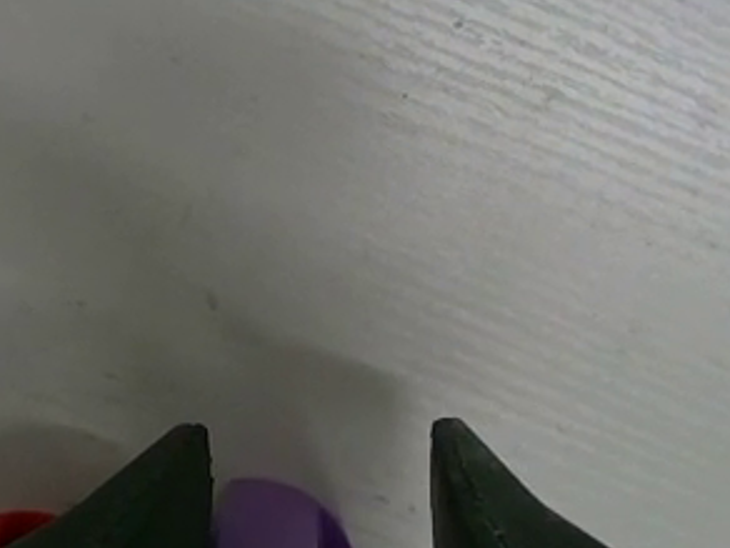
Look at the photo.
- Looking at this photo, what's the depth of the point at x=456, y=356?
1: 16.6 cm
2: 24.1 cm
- 1
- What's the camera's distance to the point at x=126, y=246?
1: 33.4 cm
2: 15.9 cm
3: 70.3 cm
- 2
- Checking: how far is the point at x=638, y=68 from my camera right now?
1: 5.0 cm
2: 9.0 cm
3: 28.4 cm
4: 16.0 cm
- 4
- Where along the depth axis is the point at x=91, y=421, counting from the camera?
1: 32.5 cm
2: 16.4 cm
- 2
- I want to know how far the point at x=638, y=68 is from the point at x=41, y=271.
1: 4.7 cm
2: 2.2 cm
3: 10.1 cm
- 3
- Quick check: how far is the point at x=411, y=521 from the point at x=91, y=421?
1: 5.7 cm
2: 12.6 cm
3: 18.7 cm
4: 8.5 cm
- 1
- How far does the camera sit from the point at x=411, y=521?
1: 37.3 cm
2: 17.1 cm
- 2
